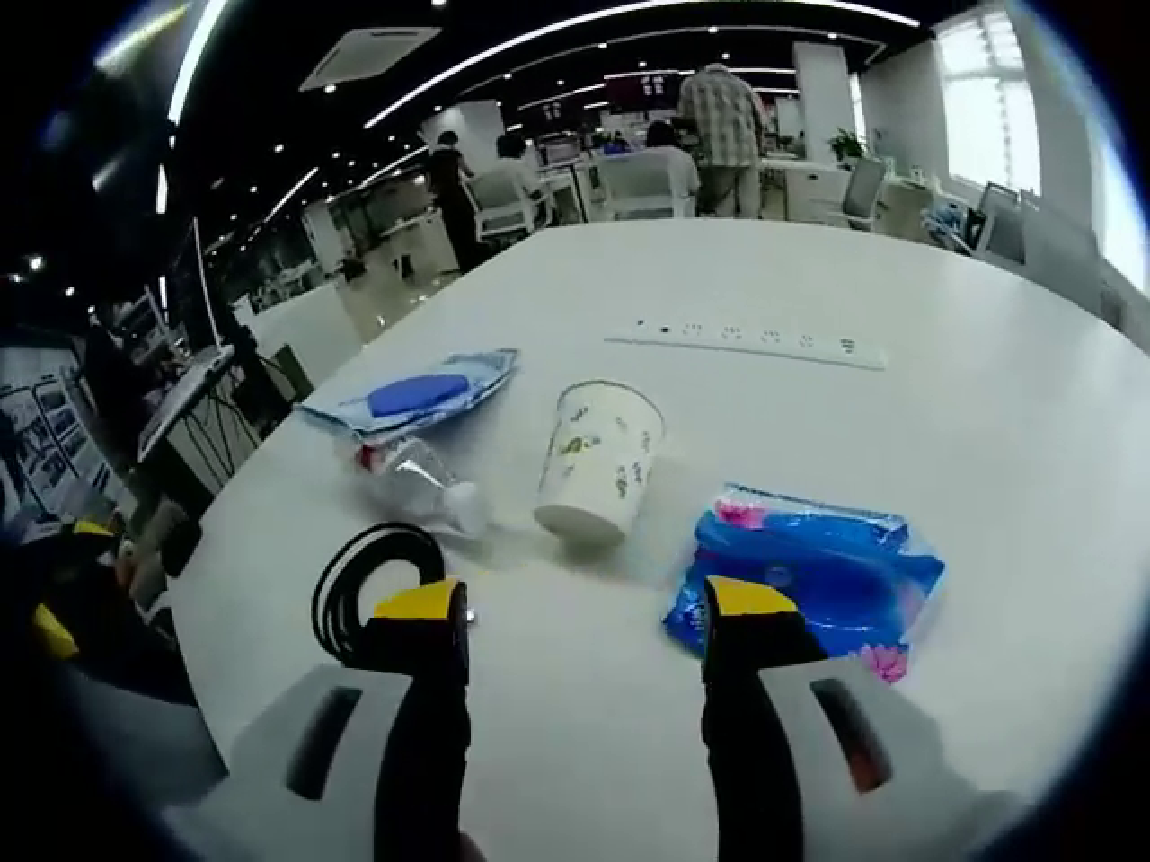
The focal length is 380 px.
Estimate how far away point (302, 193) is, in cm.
366.1
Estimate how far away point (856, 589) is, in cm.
13.3
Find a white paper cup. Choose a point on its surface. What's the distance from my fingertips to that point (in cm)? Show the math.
Where the fingertips would meet: at (612, 579), depth: about 12.8 cm
White paper cup: at (608, 426), depth: about 21.0 cm
Ahead = object depth - fingertip depth = 21.0 - 12.8 = 8.2 cm
Right of the fingertips: about 0.4 cm
Down from the fingertips: about -5.4 cm
Distance = sqrt(ahead^2 + right^2 + down^2) = sqrt(8.2^2 + 0.4^2 + (-5.4)^2) = 9.8 cm
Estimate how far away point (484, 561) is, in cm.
22.5
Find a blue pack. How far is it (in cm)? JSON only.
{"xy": [856, 570], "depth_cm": 13.4}
